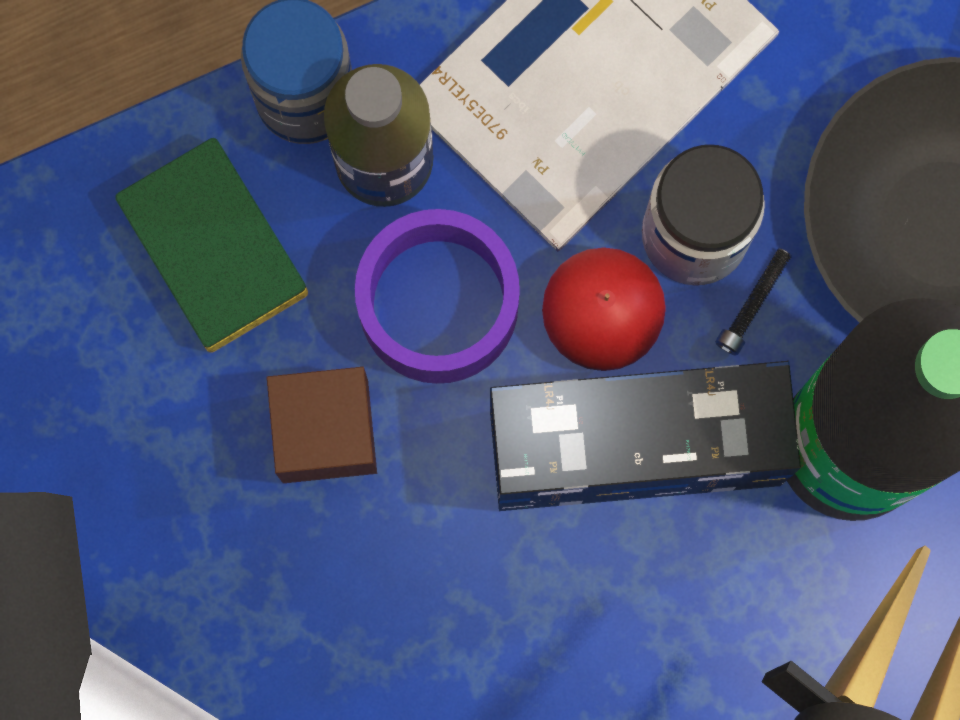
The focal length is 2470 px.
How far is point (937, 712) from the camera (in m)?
1.064
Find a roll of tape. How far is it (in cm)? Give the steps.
Pixel: (422, 233)
Edges: (417, 212), (459, 380)
Size in pixels = √((459 - 417)² + (380 - 212)²) = 173 px
Physical size ≈ 9.9 cm
Depth = focal length × physical size / size in pixels = 2470 × 9.9 / 173 = 141.3 cm
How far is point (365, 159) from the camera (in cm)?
135.1
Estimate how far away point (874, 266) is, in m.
1.442
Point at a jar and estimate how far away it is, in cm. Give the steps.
Pixel: (702, 214)
Edges: (652, 189), (752, 239)
Size in pixels = √((752 - 652)² + (239 - 189)²) = 112 px
Physical size ≈ 6.3 cm
Depth = focal length × physical size / size in pixels = 2470 × 6.3 / 112 = 138.9 cm
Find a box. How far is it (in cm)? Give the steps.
Pixel: (644, 435)
Edges: (493, 449), (795, 422)
Size in pixels = √((795 - 493)² + (449 - 422)²) = 303 px
Physical size ≈ 16.4 cm
Depth = focal length × physical size / size in pixels = 2470 × 16.4 / 303 = 133.7 cm
